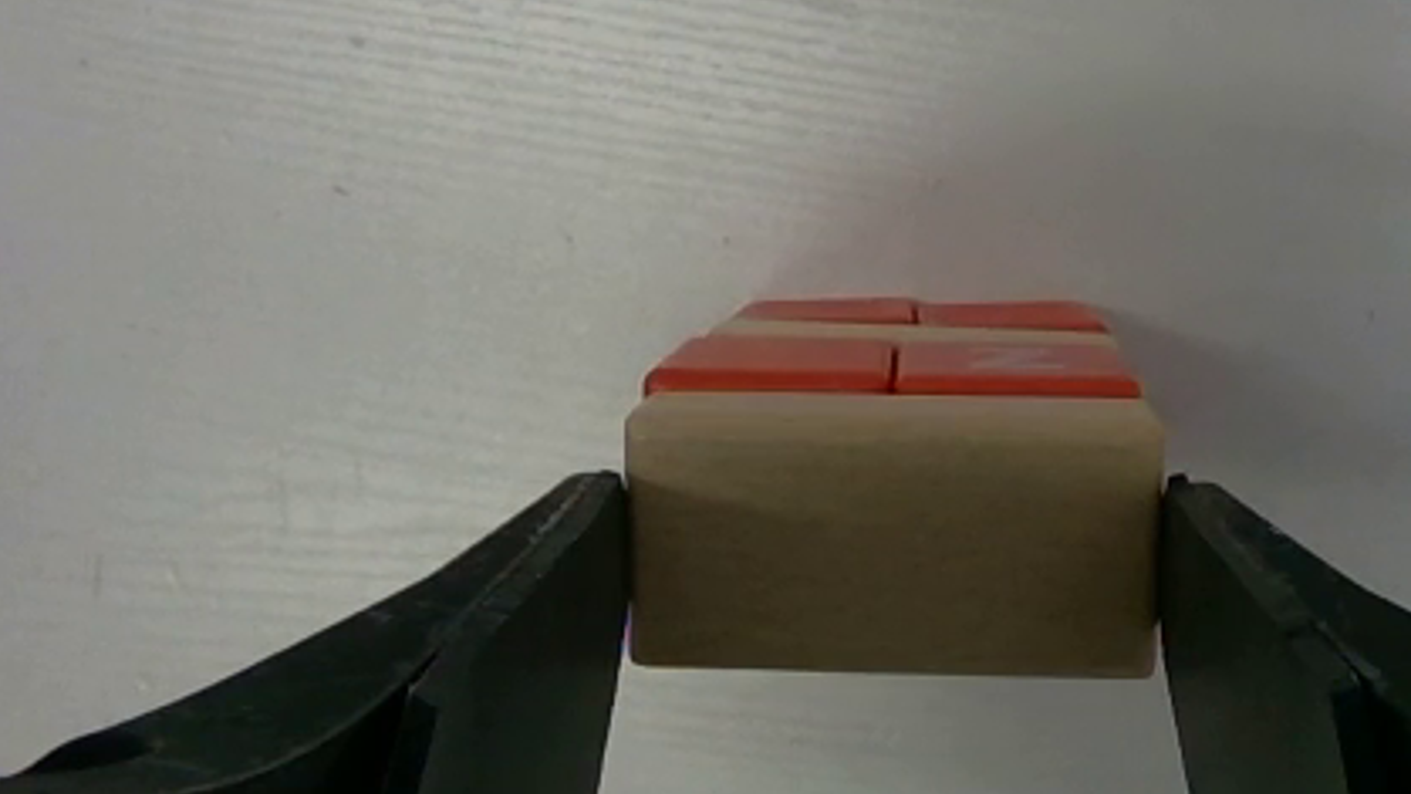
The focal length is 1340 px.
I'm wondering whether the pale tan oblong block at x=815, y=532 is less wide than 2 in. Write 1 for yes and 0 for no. 1
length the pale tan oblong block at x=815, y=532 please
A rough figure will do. 2 in.
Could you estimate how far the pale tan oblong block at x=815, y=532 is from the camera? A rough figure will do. 6 in.
